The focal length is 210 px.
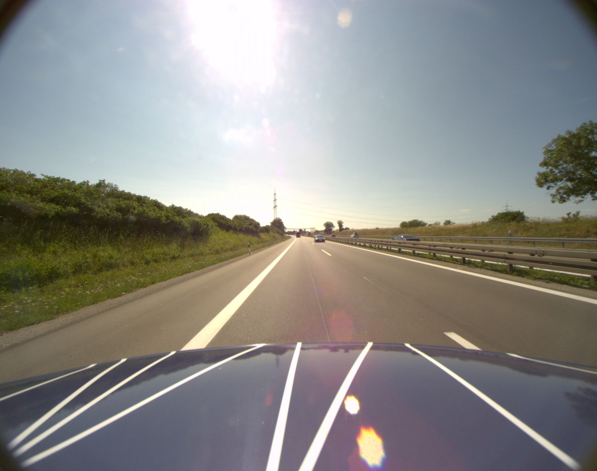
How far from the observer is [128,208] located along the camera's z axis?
12.1 m

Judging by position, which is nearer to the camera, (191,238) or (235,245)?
(191,238)

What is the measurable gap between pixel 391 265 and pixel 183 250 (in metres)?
13.9

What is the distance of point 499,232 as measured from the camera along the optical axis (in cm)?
2601

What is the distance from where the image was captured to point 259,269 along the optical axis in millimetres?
10652

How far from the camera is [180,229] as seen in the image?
16.2 m

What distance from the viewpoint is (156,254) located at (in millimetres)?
11879

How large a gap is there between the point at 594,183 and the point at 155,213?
34.7 meters

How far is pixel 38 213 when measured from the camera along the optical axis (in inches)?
306

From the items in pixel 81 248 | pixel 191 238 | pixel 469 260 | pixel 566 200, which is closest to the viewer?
pixel 469 260

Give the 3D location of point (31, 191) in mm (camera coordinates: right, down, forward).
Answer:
(-10893, -1872, 8504)

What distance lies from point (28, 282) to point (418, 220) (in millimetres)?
60328

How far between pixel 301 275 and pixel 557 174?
28351mm

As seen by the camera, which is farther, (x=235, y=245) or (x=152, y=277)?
(x=235, y=245)

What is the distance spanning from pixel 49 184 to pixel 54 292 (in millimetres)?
5513

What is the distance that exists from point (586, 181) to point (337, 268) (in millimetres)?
24863

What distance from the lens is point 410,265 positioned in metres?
10.2

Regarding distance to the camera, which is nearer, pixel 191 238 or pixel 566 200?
pixel 191 238

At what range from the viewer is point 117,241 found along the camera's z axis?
11.0 meters

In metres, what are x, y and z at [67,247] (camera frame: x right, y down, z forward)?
(-9.61, 0.38, 8.69)

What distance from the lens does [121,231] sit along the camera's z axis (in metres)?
11.5

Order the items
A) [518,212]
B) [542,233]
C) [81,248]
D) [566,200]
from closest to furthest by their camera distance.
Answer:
[81,248] → [566,200] → [542,233] → [518,212]

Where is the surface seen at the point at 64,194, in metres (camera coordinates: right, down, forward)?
(-11.53, -2.12, 10.26)
